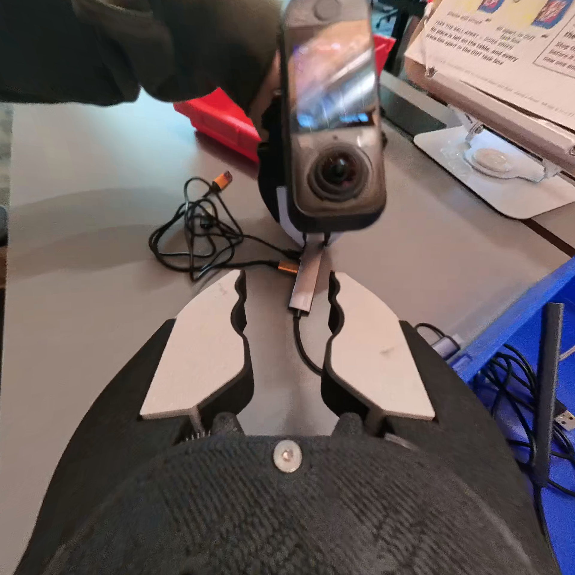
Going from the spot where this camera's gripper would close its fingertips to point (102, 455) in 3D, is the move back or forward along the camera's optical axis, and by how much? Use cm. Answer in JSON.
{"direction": "back", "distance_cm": 9.1}

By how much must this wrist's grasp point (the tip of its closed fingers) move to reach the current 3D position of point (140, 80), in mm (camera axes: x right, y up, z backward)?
(-103, 137, -24)

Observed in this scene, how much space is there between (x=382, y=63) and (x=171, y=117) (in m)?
0.357

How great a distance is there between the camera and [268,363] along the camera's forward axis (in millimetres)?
210

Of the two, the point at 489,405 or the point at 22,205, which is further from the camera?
the point at 22,205

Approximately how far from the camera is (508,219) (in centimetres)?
33.0

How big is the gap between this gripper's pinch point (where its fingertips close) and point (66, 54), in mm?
197

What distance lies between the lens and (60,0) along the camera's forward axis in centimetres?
13.6

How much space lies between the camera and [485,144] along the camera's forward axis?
0.424 m

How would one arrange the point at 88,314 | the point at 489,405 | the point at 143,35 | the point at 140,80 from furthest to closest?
the point at 88,314
the point at 489,405
the point at 140,80
the point at 143,35

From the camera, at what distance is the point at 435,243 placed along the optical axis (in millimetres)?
299

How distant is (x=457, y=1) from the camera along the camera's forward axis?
29.0 centimetres

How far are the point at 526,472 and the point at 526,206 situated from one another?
0.343 m

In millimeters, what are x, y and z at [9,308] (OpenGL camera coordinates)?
(-253, -20, -220)

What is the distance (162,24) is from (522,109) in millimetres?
349

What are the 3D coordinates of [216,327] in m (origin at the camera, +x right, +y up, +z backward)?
(-0.026, -0.015, -0.088)

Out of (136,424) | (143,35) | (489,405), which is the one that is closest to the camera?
(136,424)

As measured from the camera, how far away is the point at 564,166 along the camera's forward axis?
0.249m

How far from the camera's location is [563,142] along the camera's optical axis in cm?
23.4

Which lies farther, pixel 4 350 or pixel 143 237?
pixel 143 237

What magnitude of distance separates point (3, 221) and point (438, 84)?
573mm

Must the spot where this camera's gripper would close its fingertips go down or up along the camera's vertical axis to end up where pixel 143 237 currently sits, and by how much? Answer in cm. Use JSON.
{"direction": "up", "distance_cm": 4.9}

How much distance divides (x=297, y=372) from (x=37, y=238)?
0.313 metres

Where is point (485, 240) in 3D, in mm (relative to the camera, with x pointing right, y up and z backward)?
(251, 60, -306)

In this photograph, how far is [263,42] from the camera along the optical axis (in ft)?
0.497

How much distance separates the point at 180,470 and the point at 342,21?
0.166 m

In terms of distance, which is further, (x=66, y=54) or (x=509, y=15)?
(x=509, y=15)
